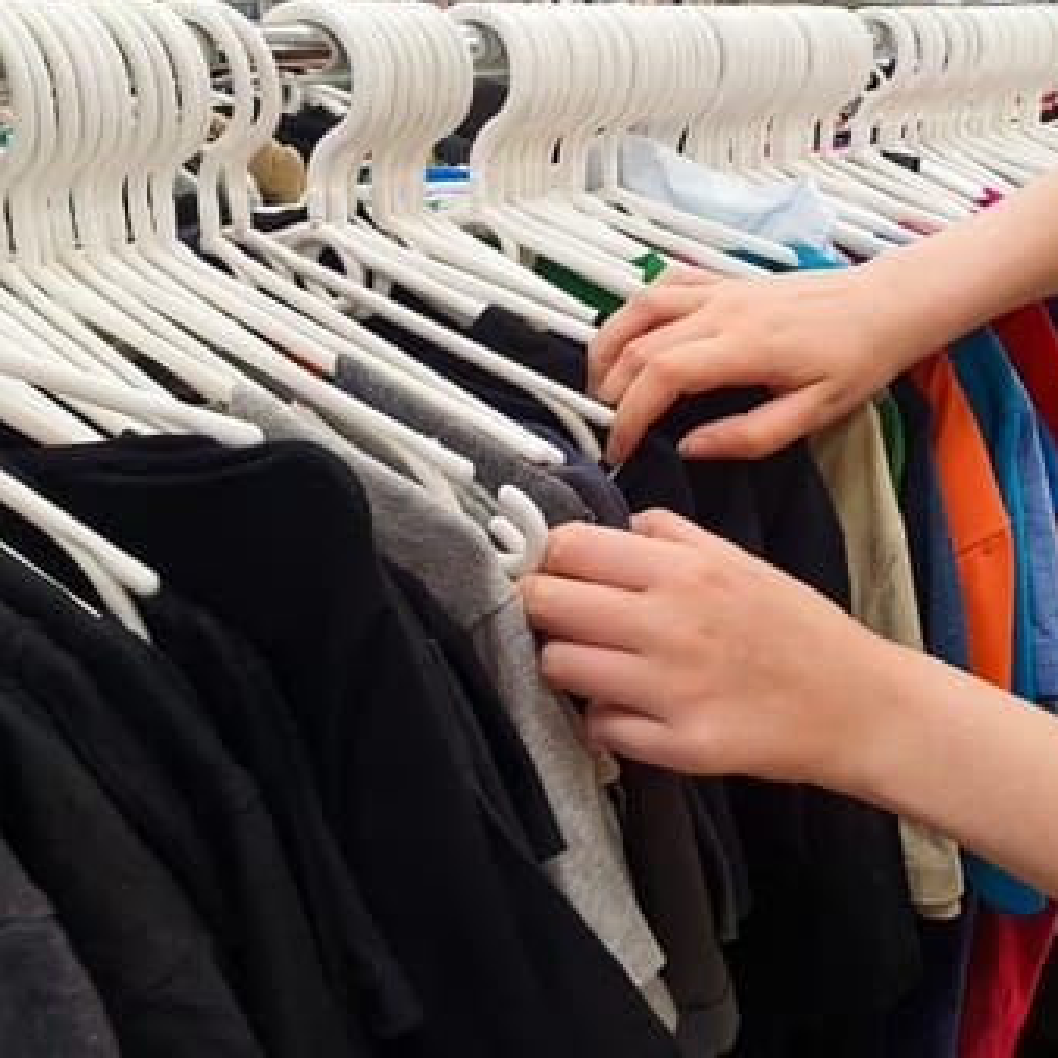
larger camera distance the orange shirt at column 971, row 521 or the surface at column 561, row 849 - the orange shirt at column 971, row 521
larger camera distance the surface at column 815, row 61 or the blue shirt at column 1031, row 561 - the surface at column 815, row 61
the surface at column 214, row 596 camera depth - 1.16 metres
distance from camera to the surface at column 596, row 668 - 1.22 metres
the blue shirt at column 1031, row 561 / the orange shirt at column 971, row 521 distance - 0.08 metres
